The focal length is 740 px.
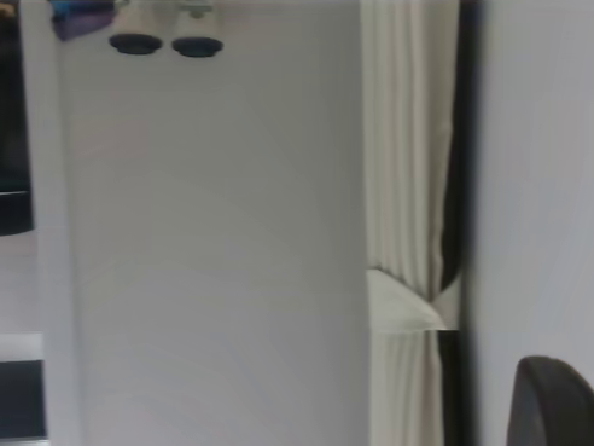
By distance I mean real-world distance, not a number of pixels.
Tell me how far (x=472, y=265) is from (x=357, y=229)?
1.277 feet

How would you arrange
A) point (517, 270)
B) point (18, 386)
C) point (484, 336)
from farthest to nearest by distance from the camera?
point (18, 386), point (484, 336), point (517, 270)

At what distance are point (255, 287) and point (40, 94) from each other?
611 millimetres

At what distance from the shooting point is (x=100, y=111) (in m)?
1.59

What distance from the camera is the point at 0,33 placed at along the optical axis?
127.78 inches

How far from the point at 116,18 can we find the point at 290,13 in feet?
1.12

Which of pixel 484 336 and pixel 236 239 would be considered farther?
pixel 236 239

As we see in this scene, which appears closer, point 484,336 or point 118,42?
point 484,336

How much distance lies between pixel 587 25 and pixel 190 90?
3.211ft

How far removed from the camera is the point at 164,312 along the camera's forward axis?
5.274 feet

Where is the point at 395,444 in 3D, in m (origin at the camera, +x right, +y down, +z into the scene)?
(0.182, 0.410, 1.360)

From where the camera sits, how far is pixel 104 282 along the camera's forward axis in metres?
1.61

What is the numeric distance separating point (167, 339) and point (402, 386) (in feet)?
1.80

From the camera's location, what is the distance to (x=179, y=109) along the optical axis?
156.9cm

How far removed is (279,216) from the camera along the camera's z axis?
156.8 centimetres

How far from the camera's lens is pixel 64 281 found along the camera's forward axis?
1.62 metres

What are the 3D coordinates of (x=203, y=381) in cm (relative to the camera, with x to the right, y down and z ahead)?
(-20.4, 34.6, 161.1)

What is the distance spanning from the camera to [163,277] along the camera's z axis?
5.258ft

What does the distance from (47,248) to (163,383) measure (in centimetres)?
38.6

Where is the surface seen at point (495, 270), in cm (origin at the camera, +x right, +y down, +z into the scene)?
(29.3, 7.0, 108.4)

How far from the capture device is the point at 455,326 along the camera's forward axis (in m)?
1.28

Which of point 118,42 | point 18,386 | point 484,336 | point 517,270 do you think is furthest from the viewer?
point 18,386

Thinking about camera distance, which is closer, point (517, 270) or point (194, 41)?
point (517, 270)
